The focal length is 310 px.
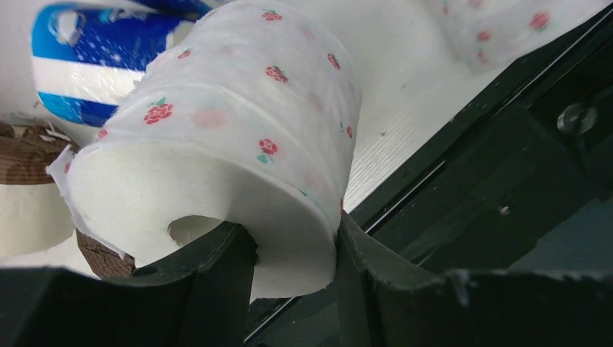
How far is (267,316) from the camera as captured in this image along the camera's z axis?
1.325 feet

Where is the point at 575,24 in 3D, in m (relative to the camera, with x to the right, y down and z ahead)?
(0.161, -0.091, 0.185)

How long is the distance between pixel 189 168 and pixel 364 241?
0.189 feet

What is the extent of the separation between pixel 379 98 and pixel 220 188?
9.89 inches

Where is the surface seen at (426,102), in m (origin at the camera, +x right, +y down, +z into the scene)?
(0.121, -0.074, 0.308)

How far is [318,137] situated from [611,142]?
1.104 feet

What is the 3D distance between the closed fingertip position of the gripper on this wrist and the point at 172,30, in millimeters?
177

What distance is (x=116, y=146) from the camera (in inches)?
3.51

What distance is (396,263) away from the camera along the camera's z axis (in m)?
0.08

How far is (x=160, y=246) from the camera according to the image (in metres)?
0.13

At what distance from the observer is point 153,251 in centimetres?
13.1

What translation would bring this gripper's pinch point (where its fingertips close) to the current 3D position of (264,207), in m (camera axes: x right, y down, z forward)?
(-0.008, -0.007, -0.047)

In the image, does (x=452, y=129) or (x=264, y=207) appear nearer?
(x=264, y=207)

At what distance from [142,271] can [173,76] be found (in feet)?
0.22

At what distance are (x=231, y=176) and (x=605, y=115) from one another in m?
0.36

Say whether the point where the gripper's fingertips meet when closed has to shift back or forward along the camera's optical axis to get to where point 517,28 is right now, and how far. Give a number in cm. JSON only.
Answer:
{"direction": "forward", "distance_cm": 4.6}

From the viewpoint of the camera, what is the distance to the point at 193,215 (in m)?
0.11

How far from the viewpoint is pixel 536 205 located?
0.32 m

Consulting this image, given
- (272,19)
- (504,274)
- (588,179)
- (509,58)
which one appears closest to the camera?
(504,274)

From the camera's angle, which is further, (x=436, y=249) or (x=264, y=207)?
(x=436, y=249)

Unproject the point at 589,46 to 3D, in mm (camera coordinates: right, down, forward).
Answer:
(254, -117, 276)

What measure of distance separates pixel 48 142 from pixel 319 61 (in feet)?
1.05

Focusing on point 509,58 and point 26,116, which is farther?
point 26,116

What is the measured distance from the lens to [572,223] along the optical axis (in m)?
0.32

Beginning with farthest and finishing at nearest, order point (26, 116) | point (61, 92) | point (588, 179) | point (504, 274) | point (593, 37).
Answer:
point (26, 116) → point (588, 179) → point (593, 37) → point (61, 92) → point (504, 274)

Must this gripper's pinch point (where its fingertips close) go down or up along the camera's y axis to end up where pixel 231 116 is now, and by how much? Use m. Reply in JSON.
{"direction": "up", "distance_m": 0.036}

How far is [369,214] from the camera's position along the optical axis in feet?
1.14
